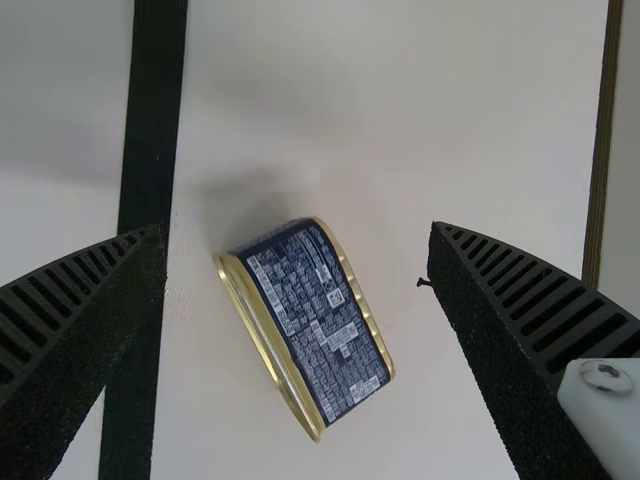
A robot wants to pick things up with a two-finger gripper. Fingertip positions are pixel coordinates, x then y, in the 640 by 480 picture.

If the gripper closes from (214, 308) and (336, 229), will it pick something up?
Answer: Yes

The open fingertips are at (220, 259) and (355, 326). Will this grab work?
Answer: No

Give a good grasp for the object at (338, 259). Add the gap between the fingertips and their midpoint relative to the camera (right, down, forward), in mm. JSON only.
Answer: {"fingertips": [[234, 357], [363, 284]], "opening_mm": 77, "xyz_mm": [-10, 41, 203]}

